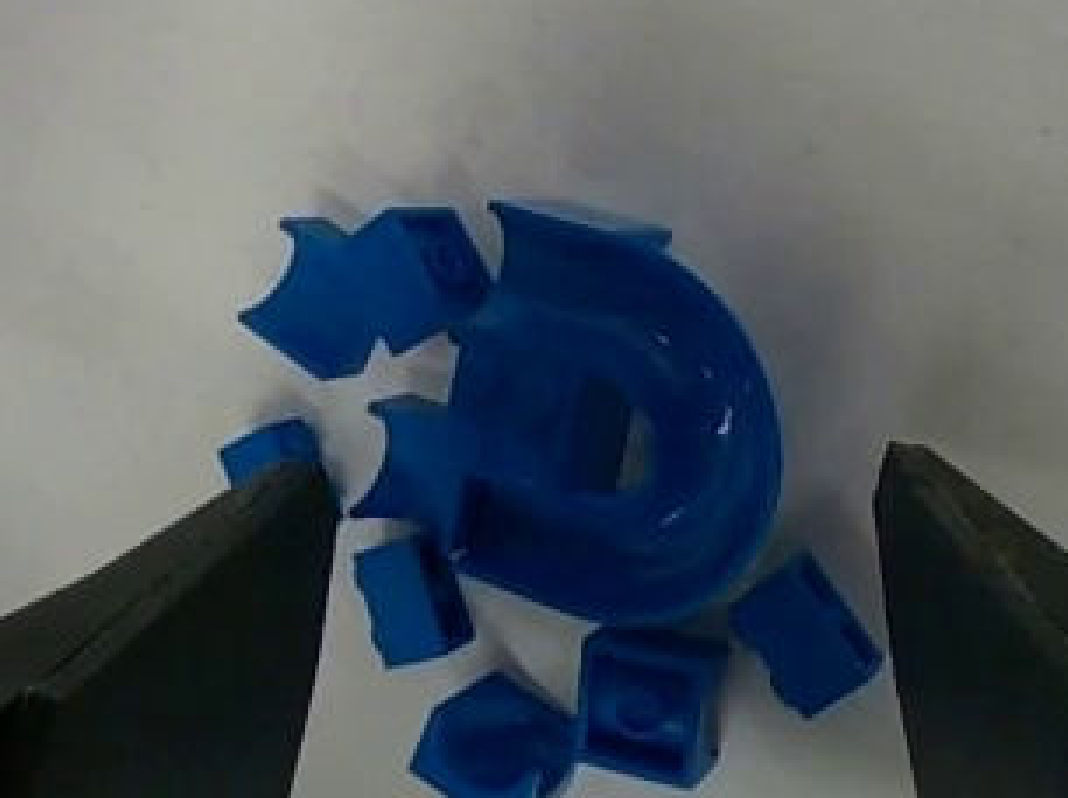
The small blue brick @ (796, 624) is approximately 1 cm in width.
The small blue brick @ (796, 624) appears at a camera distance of 16 cm.
